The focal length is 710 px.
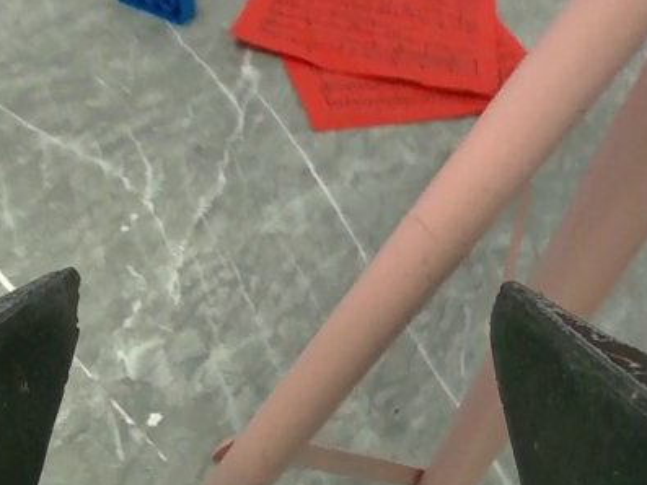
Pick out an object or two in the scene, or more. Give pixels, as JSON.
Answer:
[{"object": "pink stand leg", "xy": [473, 189]}]

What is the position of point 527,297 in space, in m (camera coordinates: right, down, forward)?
(0.037, 0.010, 0.131)

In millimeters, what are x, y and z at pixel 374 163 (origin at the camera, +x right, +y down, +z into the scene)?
(33, -53, 467)

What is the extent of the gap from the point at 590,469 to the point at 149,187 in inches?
14.24

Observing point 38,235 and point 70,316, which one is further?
point 38,235

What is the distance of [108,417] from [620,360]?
10.72 inches

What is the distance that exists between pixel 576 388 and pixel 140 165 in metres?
0.372

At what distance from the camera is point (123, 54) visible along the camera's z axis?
51.2 cm

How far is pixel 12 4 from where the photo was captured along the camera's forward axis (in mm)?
536

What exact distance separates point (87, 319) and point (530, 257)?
0.256 metres

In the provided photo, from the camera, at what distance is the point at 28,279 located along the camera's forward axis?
37.0 cm

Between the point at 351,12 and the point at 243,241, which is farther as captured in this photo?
the point at 351,12

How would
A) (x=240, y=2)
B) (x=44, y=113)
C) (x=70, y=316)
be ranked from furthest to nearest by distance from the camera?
(x=240, y=2) > (x=44, y=113) > (x=70, y=316)

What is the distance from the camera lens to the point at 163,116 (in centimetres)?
47.1

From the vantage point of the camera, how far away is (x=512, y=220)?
0.447 m

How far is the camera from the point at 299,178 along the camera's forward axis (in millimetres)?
448

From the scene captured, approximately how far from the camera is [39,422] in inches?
5.09

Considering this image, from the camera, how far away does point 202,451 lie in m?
0.320
